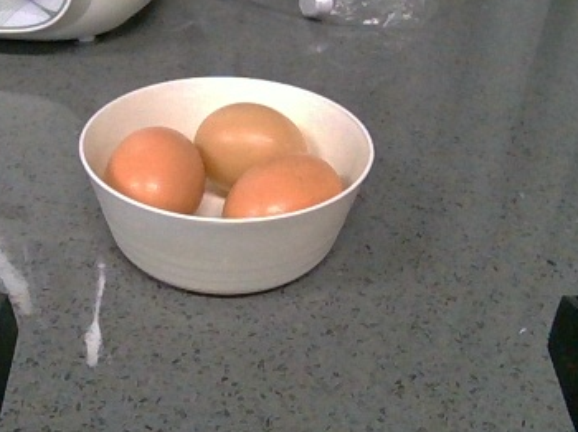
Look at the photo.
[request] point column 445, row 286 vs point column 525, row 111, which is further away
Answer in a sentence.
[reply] Of point column 445, row 286 and point column 525, row 111, the camera is farther from point column 525, row 111.
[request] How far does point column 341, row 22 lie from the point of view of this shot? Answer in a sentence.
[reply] The range from the camera to point column 341, row 22 is 53.6 cm.
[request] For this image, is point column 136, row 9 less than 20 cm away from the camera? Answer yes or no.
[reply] no
